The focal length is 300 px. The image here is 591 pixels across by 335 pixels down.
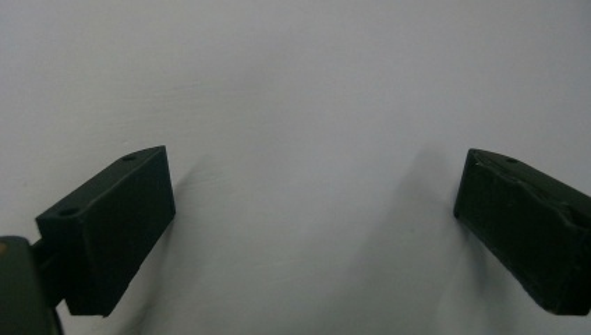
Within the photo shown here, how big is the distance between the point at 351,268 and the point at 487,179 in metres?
0.045

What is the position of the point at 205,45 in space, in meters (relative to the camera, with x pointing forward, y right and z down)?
(0.128, -0.038, -0.052)

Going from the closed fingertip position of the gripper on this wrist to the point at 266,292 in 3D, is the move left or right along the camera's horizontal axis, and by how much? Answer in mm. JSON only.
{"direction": "left", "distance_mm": 18}

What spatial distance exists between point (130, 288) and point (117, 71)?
0.084m

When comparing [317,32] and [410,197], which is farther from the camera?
[317,32]

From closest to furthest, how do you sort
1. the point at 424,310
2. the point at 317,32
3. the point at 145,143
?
the point at 424,310, the point at 145,143, the point at 317,32

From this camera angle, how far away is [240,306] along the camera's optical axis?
8.7 centimetres

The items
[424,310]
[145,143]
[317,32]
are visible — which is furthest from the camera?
[317,32]

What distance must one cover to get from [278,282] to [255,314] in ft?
0.035

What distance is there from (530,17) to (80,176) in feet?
0.648

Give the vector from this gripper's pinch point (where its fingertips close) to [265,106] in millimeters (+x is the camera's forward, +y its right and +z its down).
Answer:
(4, -21, -25)

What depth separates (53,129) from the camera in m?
0.110

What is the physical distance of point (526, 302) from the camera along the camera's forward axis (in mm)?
89

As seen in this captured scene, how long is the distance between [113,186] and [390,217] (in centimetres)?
7.9

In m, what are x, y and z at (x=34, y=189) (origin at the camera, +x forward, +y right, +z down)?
(0.101, -0.088, 0.007)

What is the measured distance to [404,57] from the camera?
0.411 ft

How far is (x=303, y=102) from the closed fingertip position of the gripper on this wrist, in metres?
0.028

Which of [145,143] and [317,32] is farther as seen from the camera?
[317,32]

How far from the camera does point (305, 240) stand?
9.5cm

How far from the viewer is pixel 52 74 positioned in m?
0.120

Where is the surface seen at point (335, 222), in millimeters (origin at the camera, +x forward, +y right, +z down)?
(98, 13, 18)

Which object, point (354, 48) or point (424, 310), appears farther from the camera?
point (354, 48)

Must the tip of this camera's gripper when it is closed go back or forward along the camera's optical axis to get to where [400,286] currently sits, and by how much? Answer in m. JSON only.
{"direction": "back", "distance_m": 0.021}

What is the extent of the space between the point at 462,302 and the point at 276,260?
5.6 cm

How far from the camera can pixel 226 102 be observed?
11.6 cm

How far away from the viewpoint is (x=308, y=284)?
0.296 feet

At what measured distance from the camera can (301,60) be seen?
0.124 meters
